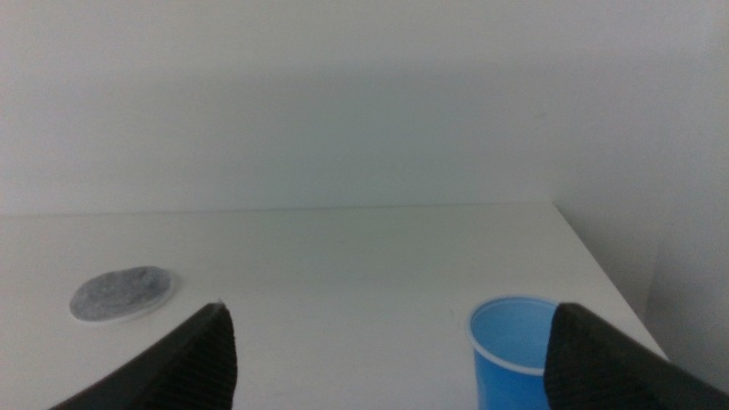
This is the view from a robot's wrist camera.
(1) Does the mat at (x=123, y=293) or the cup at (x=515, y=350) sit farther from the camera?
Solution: The mat
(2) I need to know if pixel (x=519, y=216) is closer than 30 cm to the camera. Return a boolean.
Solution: False
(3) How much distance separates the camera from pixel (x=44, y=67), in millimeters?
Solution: 605 mm
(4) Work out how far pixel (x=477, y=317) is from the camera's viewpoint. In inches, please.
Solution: 12.3 in
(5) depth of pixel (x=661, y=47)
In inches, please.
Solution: 22.5 in
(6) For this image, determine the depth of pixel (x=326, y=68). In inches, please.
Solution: 23.4 in
